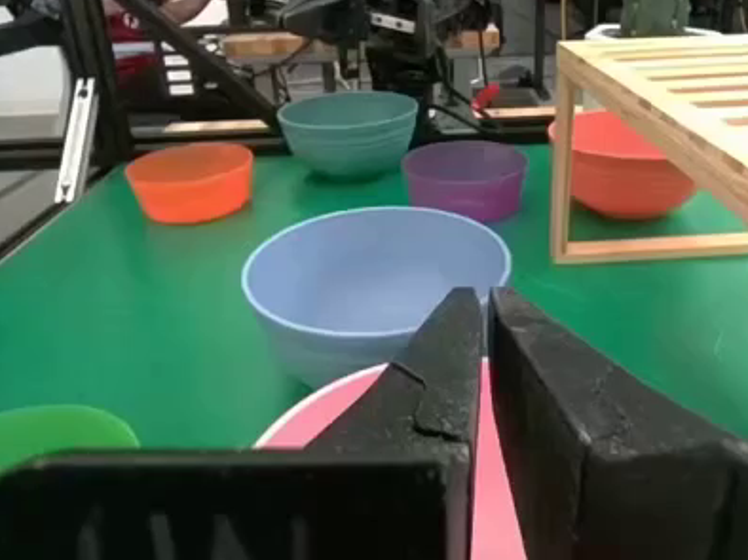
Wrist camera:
Query: the teal bowl near 365,145, width
(Unit: cm)
Result: 12.5 centimeters
